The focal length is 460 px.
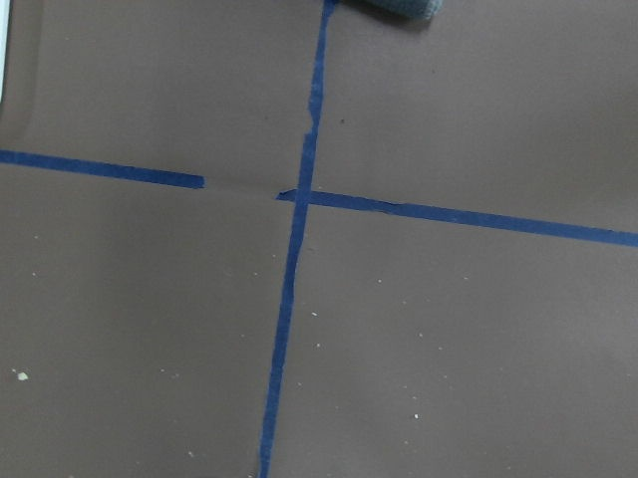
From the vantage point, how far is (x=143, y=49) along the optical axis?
32.9 centimetres

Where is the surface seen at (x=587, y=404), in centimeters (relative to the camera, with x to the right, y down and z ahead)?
(20.1, 12.6, 34.5)

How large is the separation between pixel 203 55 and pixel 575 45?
0.27 m

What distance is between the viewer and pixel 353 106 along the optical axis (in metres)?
0.33

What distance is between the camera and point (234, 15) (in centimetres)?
32.8

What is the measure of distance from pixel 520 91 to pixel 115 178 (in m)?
0.30

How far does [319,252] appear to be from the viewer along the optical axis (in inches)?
13.29

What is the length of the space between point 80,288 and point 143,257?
0.171 feet

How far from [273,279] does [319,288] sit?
1.35 inches

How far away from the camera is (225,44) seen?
1.079 feet

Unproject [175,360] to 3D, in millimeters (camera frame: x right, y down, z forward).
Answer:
(-107, 92, 341)

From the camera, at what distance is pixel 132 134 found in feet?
1.09

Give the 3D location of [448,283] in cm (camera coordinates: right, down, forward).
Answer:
(9.4, 3.4, 33.9)

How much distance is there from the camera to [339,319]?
34.0 centimetres

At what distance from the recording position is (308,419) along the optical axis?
344 millimetres

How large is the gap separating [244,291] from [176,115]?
137 millimetres

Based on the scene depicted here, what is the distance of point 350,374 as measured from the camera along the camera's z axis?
343 millimetres

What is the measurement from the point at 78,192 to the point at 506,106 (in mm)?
317
